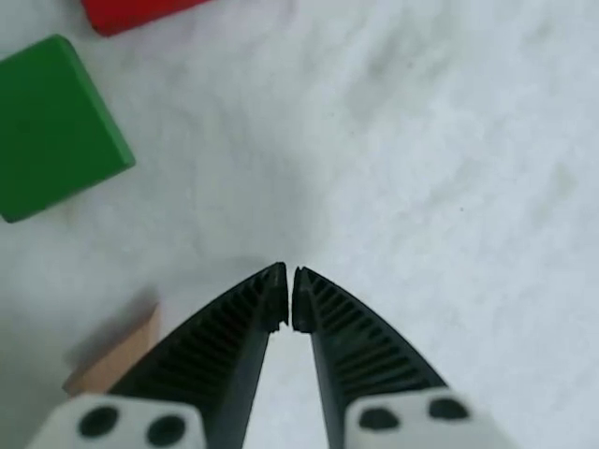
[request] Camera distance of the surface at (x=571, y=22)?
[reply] roughly 131mm
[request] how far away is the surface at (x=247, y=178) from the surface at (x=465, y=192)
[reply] roughly 67mm
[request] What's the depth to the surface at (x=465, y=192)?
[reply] roughly 132mm
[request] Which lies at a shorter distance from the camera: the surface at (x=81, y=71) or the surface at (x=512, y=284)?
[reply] the surface at (x=81, y=71)
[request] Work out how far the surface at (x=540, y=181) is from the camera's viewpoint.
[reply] roughly 135mm
